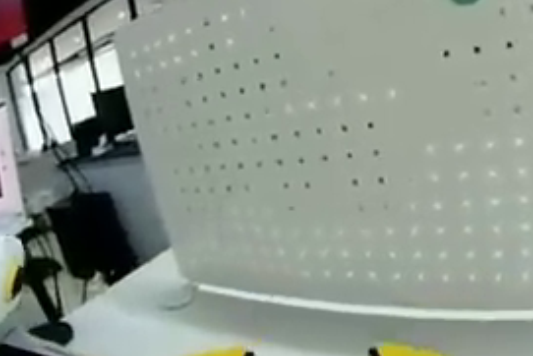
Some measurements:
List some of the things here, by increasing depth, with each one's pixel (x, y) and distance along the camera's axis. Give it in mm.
1. black object: [59, 331]; 449 mm
2. black object: [89, 233]; 2361 mm
3. black object: [87, 134]; 2631 mm
4. computer monitor: [113, 109]; 2694 mm

